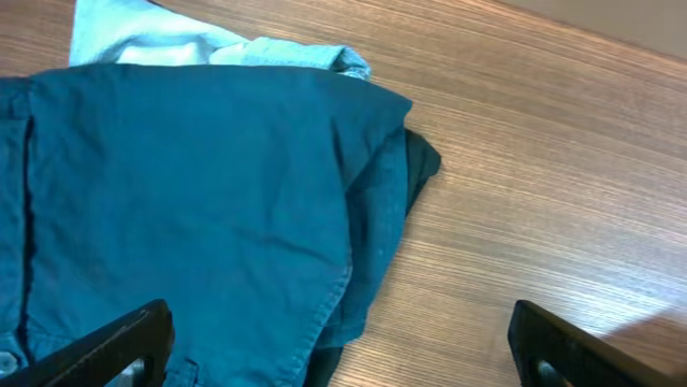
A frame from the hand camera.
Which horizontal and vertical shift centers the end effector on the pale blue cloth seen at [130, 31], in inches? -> 6.2 left and 2.7 up
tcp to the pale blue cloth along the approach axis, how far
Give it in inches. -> 8.3
